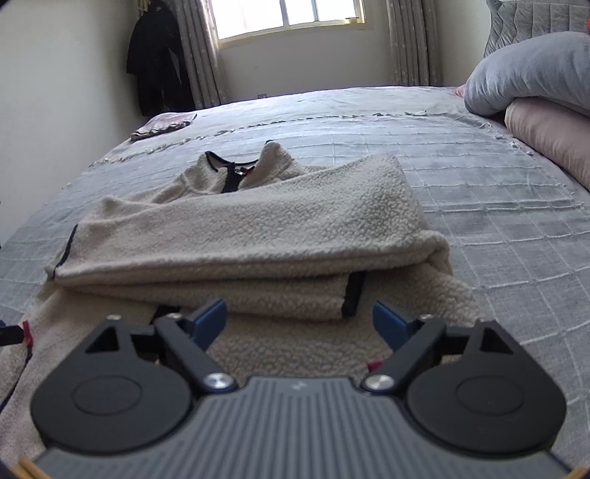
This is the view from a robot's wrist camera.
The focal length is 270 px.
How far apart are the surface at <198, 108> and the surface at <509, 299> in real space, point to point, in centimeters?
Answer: about 244.1 cm
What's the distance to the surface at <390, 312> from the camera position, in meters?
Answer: about 0.111 m
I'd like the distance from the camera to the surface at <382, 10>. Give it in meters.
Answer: about 1.608 m
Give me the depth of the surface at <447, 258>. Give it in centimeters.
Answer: about 21.2 cm
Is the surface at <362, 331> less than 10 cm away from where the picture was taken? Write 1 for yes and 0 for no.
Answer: 0
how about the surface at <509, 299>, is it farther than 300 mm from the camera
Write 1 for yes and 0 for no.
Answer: 0
